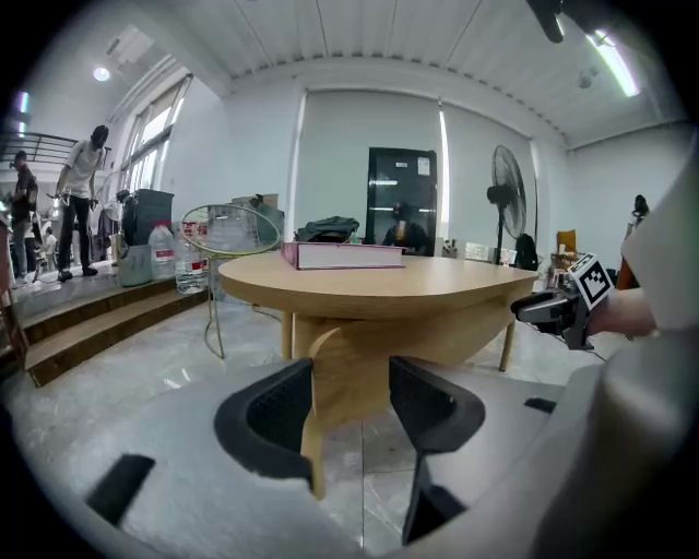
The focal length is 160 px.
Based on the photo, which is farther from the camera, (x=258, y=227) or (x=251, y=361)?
(x=258, y=227)

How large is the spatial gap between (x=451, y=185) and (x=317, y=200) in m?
1.623

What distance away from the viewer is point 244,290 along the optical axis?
0.112m

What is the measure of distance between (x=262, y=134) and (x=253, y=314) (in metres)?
2.009

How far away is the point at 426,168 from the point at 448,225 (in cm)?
123.1

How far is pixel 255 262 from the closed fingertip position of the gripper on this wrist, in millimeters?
205

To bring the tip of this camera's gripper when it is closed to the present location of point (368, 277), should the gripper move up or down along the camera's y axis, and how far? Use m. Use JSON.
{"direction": "up", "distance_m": 0.053}

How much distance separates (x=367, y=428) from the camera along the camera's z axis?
14.90 inches

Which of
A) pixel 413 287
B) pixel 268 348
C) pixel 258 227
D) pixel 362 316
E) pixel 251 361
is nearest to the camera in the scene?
pixel 362 316

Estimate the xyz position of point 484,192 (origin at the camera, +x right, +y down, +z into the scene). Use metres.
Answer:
(1.753, -1.098, 1.629)

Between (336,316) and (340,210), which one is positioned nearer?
(336,316)

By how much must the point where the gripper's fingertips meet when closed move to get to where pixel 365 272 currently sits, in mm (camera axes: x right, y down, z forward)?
(11, -59, 76)

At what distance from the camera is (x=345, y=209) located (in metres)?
1.756

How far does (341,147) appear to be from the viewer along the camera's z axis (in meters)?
1.628

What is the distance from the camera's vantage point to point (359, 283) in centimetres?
12.9

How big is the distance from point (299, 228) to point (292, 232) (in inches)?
15.11

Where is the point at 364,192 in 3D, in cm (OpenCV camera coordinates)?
(17.4, -95.2, 172.1)

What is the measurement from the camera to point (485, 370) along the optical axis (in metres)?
0.552

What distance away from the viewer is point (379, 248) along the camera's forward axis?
0.723 ft

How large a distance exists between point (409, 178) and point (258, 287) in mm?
969

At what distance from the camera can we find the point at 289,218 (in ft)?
5.577

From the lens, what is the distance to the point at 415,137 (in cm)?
156.0

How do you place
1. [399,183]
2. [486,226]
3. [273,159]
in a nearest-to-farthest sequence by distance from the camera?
[399,183]
[273,159]
[486,226]

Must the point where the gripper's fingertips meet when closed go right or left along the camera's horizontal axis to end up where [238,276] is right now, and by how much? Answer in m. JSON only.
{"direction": "left", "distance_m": 0.102}

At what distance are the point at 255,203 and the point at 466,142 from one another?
260.4 cm

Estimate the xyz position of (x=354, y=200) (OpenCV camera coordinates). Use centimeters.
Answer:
(6.4, -86.3, 173.8)
